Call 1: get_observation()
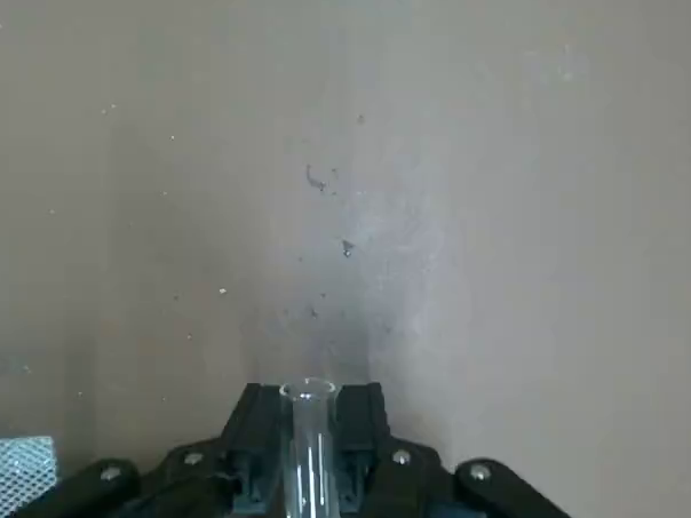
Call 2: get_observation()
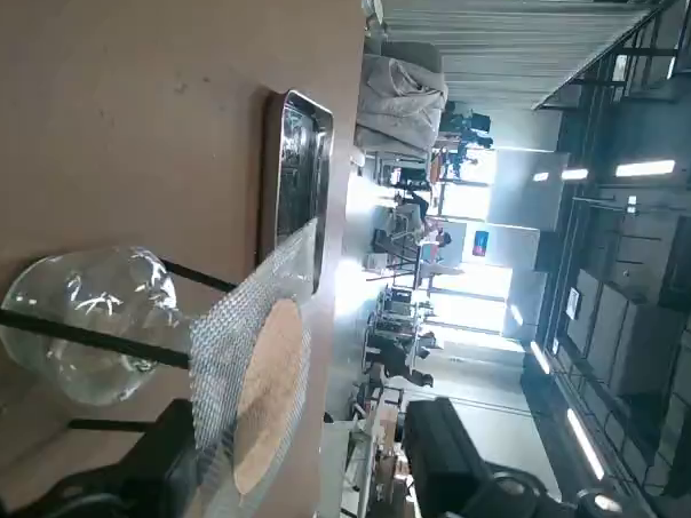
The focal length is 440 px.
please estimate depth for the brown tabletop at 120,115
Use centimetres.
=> About 25.8cm.
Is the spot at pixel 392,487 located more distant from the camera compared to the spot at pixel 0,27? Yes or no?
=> yes
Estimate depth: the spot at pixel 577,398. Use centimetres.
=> Roughly 538.8cm.
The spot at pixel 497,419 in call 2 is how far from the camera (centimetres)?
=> Estimated at 588.3cm.
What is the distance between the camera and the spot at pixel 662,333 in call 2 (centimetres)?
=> Its depth is about 427.3cm.
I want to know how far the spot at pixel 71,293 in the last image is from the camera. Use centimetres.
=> Roughly 18.9cm.
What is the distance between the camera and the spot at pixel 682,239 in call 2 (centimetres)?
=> 409.9cm from the camera.
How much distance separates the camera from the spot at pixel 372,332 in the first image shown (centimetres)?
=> About 19.0cm from the camera.
